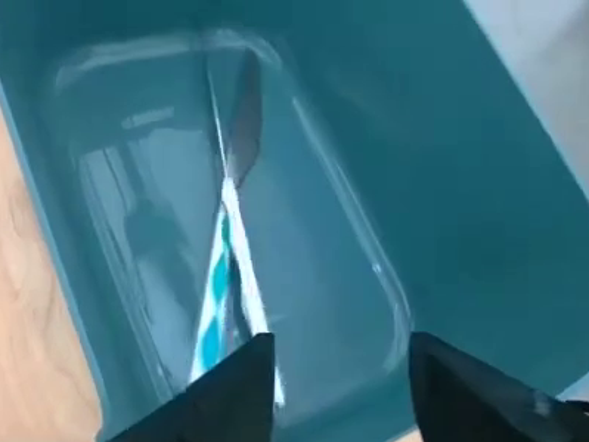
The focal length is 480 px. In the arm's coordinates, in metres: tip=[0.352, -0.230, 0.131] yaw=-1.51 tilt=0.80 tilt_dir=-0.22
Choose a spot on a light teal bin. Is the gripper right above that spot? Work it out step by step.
Light teal bin: pixel (425, 229)
Going straight down, the gripper lands at: (243, 411)
Gap right in the image ≈ 0.086 m
Gap up in the image ≈ 0.090 m
Image right, in the arm's axes = (cos(yaw), sin(yaw)) = (cos(-1.51), sin(-1.51)) = (0.061, -0.998)
Image up, in the arm's axes = (-sin(yaw), cos(yaw)) = (0.998, 0.061)
Move = gap right · image right + gap up · image up = 0.086 · (0.061, -0.998) + 0.090 · (0.998, 0.061) = (0.095, -0.080) m
Target = tip + move = (0.352, -0.230) + (0.095, -0.080) = (0.447, -0.310) m
Distance to move = √(0.095² + (-0.080)²) = 0.124 m
Lined up (within 0.02 m)? 0.124 ≥ 0.02, so no
